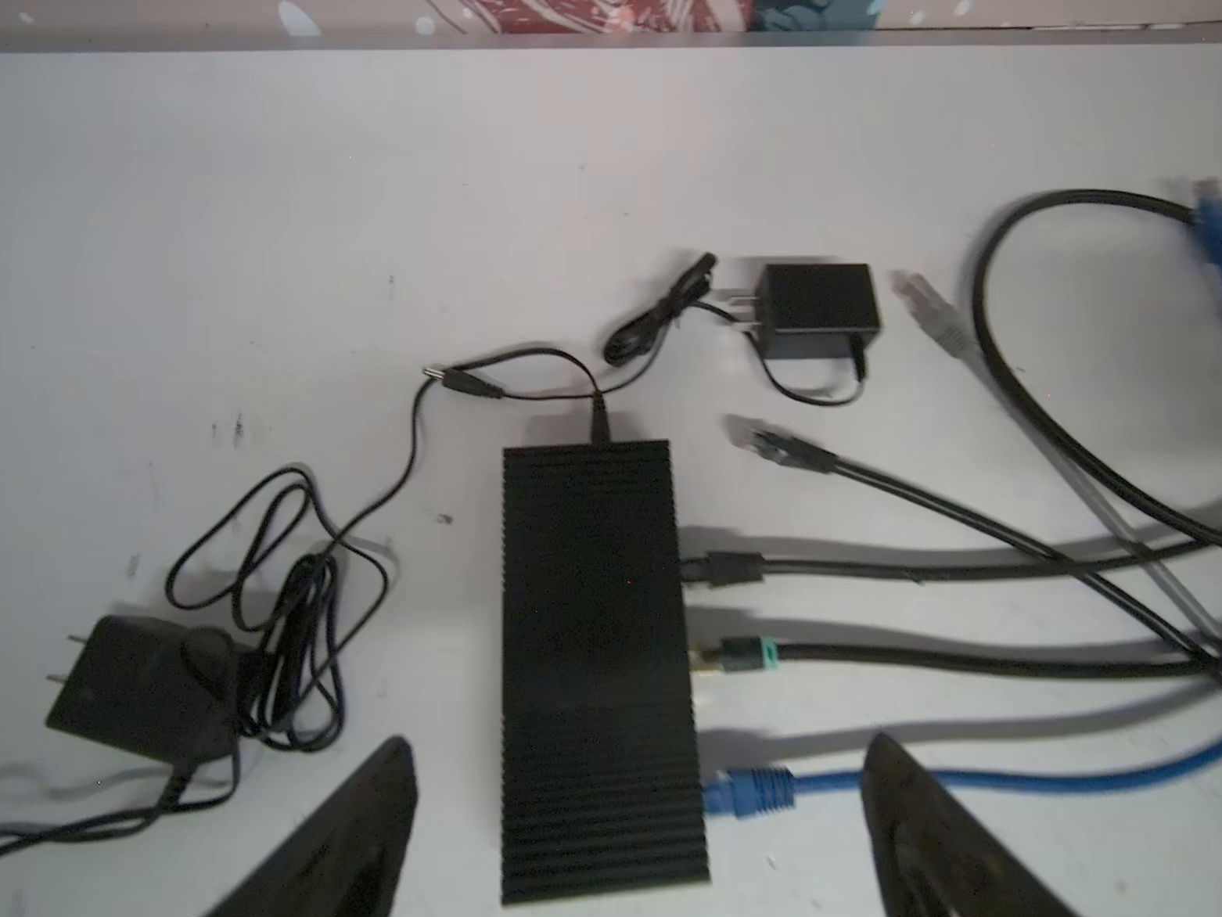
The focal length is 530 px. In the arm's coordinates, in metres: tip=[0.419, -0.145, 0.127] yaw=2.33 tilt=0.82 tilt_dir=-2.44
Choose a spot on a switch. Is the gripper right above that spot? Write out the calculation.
Switch: at (593, 650)
Going straight down, the gripper lands at: (613, 718)
Error right in the picture ≈ -0.008 m
Error up in the picture ≈ 0.021 m
Picture right, in the arm's axes = (cos(yaw), sin(yaw)) = (cos(2.33), sin(2.33)) = (-0.688, 0.725)
Picture up, in the arm's axes = (-sin(yaw), cos(yaw)) = (-0.725, -0.688)
Move = error right × picture right + error up × picture up = -0.008 × (-0.688, 0.725) + 0.021 × (-0.725, -0.688) = (-0.010, -0.020) m
Target = tip + move = (0.419, -0.145) + (-0.010, -0.020) = (0.409, -0.165) m
Distance to move = √((-0.010)² + (-0.020)²) = 0.022 m
Lined up (within 0.02 m)? 0.022 ≥ 0.02, so no
